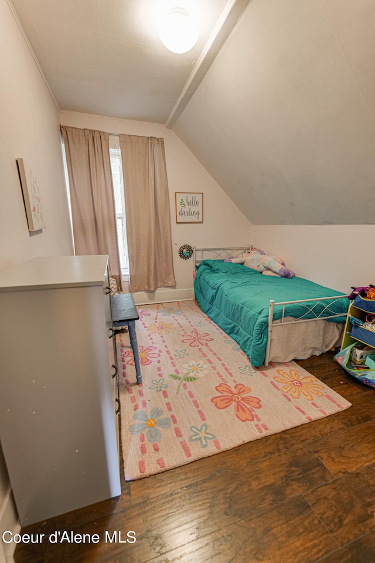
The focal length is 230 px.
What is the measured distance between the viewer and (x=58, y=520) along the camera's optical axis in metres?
1.02

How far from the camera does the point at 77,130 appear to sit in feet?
9.33

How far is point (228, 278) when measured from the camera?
2.99m

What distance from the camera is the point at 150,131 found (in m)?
3.20

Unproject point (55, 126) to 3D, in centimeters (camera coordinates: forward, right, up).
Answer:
(258, -149, 176)

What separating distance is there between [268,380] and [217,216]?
8.83 feet

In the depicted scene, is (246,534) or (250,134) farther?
(250,134)

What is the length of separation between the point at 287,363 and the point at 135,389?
1394 millimetres

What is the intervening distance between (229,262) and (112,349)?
8.80 ft

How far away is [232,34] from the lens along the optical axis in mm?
1655

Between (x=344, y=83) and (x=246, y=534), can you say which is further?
(x=344, y=83)

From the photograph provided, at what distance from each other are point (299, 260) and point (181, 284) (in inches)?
71.1

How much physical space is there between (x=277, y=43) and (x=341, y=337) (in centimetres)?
248

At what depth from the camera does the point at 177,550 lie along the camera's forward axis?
0.93 metres

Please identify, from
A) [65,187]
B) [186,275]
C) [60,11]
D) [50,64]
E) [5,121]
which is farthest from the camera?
[186,275]

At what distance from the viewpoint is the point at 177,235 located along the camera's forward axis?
3.61 m

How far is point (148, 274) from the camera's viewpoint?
3.52m

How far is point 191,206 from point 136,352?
254cm

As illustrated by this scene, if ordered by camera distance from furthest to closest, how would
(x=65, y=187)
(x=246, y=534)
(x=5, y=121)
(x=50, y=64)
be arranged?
(x=65, y=187) > (x=50, y=64) > (x=5, y=121) > (x=246, y=534)

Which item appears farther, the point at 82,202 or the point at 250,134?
the point at 82,202

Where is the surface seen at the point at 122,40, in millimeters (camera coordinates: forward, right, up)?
(1719, -495, 1826)

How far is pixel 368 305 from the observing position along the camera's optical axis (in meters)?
1.87

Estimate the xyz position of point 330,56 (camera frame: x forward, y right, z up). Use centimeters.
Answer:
(136, 86, 135)
